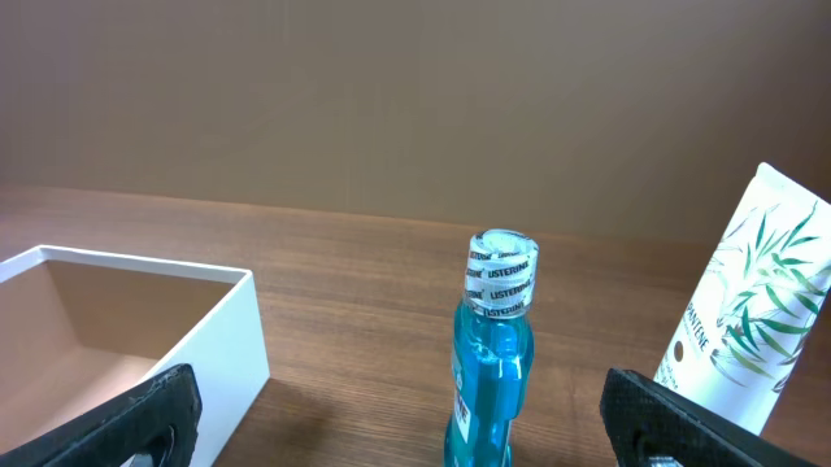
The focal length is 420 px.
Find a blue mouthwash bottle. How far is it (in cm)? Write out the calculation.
Position in the image: (491, 357)
Opposite edges: (452, 346), (533, 352)
Apparent span = √((533 − 452)² + (352 − 346)²) = 81 px
Real span ≈ 3.7 cm
Distance from the camera = focal length × real span / apparent span = 420 × 3.7 / 81 = 19.2 cm
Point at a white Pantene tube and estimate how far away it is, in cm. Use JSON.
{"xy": [747, 323], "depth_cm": 15.4}
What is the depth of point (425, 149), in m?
0.583
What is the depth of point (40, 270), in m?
0.325
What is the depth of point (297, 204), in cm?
66.0
